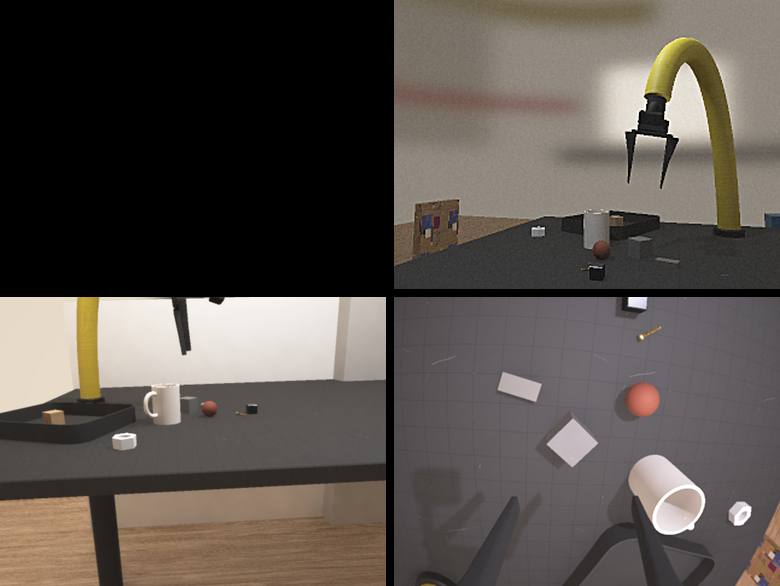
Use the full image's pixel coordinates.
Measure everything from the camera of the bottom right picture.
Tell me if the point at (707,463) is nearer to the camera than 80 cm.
Yes.
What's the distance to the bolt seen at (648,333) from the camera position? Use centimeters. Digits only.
26.7
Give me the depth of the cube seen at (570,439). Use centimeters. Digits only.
25.9
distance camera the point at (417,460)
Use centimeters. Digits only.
27.6
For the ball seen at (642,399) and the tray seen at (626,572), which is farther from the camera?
tray
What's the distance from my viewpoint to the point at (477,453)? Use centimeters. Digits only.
28.7
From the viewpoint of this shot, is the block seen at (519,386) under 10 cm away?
No.
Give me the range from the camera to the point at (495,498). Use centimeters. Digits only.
31.0
